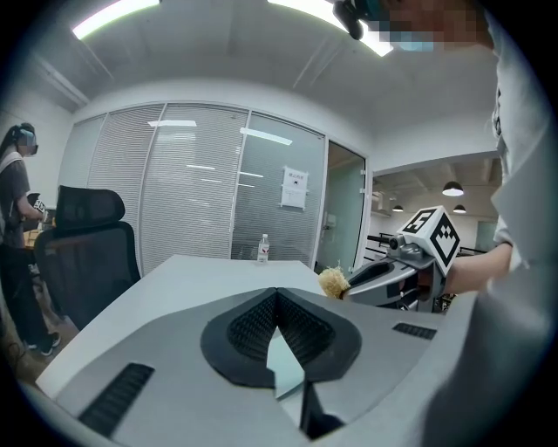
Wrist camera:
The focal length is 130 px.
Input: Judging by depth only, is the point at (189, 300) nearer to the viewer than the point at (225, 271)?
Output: yes
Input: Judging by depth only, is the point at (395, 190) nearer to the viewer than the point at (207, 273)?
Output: no
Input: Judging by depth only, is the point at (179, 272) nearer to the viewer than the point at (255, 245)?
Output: yes
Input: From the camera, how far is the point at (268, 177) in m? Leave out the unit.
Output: 1.402
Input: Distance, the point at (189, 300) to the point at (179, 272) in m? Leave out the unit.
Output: 0.258
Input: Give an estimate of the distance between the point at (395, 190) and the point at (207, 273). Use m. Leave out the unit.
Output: 3.384
